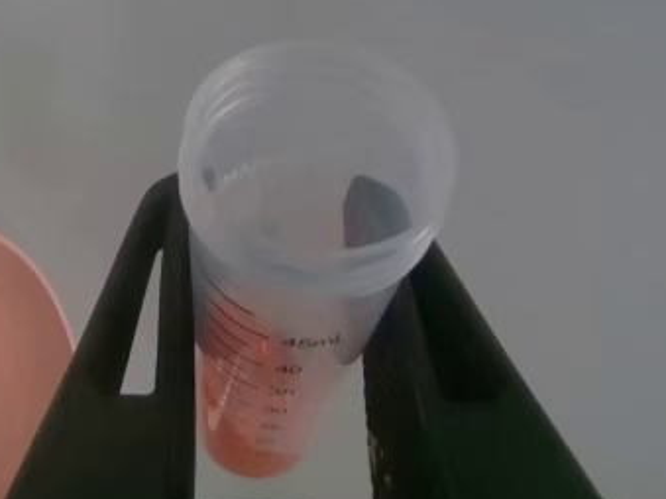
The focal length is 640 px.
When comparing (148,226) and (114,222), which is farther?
(114,222)

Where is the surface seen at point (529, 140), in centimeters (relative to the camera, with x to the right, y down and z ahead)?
(8.3, -4.8, 29.4)

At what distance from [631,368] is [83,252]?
0.894 feet

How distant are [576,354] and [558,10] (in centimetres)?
15.8

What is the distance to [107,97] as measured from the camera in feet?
0.939

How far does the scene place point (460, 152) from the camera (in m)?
0.295

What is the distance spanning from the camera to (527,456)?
0.075m

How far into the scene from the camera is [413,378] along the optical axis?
84 millimetres

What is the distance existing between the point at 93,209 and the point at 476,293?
0.626ft

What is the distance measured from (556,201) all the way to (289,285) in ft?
0.781

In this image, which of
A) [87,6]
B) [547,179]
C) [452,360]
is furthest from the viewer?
[547,179]

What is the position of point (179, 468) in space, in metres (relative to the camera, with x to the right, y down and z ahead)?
(-0.017, 0.024, 0.068)

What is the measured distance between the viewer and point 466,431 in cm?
7.7

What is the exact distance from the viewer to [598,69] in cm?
28.4

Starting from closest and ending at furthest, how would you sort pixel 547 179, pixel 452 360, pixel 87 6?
pixel 452 360 < pixel 87 6 < pixel 547 179

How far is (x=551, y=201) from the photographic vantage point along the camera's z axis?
303 millimetres

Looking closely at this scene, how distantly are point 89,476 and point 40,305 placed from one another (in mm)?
206

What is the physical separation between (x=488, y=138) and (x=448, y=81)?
31mm

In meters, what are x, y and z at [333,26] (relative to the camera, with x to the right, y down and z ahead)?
(-0.001, -0.096, 0.276)

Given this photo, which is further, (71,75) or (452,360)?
(71,75)

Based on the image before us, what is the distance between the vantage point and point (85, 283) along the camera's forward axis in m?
0.319

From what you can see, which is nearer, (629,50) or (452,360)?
(452,360)

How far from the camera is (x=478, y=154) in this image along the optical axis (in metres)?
0.296
